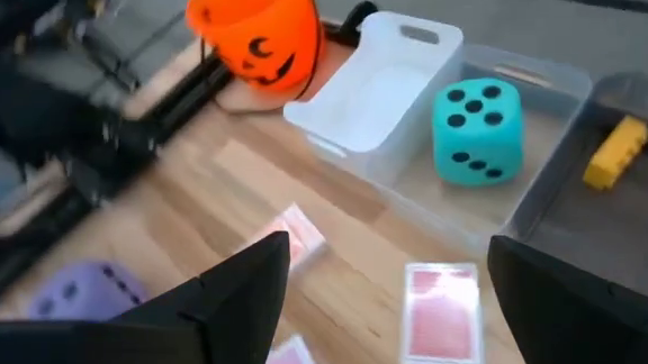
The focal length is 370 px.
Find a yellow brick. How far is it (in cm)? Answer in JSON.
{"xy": [614, 151], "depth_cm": 33.4}
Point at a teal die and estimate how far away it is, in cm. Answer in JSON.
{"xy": [477, 130], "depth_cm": 32.5}
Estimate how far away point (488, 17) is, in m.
1.786
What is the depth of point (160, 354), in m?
0.048
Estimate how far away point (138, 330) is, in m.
0.044
